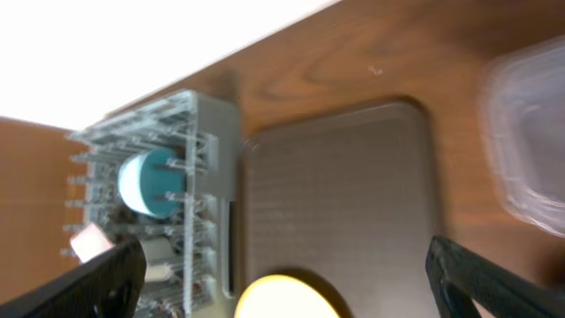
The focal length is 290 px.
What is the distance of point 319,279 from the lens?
38.9cm

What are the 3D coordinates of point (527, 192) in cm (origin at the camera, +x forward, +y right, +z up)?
(28.0, 24.5, -3.4)

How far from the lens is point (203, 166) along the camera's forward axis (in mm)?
434

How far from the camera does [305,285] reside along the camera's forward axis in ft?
1.268

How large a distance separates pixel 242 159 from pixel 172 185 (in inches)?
5.22

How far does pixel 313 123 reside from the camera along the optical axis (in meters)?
0.426

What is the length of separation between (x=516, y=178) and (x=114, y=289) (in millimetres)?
353

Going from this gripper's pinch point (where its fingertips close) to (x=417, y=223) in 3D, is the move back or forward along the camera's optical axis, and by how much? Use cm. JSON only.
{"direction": "forward", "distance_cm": 23.7}

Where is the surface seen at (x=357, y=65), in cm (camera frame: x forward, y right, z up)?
(40.0, 10.8, 12.9)

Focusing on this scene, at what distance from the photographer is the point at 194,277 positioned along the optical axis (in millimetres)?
397

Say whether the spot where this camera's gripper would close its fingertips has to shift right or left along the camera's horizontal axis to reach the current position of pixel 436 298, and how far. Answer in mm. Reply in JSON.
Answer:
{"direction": "right", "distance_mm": 50}

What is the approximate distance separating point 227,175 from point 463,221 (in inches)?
12.91

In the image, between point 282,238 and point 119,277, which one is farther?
point 282,238

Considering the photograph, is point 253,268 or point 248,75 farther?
point 248,75

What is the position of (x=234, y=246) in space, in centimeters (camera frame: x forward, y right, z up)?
(46.5, -7.4, -14.3)

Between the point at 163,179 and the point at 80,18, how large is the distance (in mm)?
276

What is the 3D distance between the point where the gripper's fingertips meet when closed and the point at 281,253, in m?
0.349

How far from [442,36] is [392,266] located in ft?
0.927

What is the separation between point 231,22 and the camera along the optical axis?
46.3 cm

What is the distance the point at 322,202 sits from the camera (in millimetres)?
402

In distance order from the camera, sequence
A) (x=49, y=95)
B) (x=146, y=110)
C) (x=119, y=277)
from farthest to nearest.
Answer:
(x=49, y=95) > (x=146, y=110) > (x=119, y=277)

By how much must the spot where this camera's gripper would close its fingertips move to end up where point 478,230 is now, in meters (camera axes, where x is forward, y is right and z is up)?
(0.204, 0.209, -0.042)

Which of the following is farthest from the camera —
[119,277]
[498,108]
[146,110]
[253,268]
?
[146,110]

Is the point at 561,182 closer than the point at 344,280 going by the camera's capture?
Yes

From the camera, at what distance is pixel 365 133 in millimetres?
380

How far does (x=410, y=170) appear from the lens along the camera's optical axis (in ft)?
1.128

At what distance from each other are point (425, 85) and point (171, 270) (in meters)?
0.502
